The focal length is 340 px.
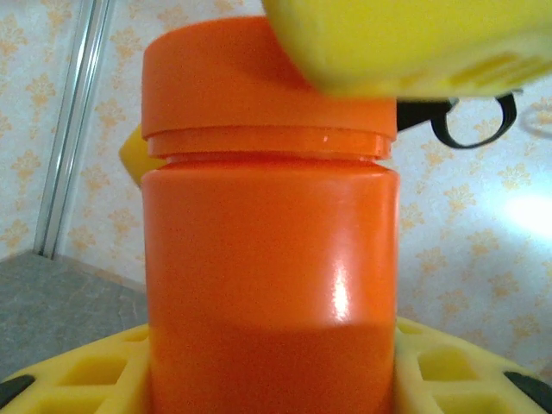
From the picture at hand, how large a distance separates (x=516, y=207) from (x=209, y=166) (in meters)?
0.701

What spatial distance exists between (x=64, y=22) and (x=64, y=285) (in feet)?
1.369

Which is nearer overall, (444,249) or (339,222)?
(339,222)

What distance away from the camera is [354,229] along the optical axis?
5.5cm

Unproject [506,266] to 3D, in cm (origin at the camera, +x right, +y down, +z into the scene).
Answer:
(43.1, 10.7, 61.6)

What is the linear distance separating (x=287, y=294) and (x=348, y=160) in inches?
0.94

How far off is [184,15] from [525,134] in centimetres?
61.3

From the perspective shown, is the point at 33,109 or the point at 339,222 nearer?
the point at 339,222

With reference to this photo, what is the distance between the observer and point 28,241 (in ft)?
2.025

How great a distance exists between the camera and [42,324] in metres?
0.454

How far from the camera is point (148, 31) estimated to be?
575 millimetres

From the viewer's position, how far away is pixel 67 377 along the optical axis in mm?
61

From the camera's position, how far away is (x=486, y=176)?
59.0 cm

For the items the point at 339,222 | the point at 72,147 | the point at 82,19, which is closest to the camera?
the point at 339,222

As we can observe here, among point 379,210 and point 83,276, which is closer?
point 379,210

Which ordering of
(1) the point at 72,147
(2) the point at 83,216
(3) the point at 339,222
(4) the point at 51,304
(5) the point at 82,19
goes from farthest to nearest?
(2) the point at 83,216
(1) the point at 72,147
(5) the point at 82,19
(4) the point at 51,304
(3) the point at 339,222

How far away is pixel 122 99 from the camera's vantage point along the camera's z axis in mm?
601

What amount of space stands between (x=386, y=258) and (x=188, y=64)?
47 millimetres

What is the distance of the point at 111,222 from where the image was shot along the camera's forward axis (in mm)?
648

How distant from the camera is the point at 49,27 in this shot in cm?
50.2

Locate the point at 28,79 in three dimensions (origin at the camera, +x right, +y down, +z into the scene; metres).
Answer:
(-0.362, -0.190, 0.499)

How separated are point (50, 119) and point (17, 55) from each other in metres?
0.120

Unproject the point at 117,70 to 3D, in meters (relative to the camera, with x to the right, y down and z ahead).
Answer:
(-0.270, -0.241, 0.591)
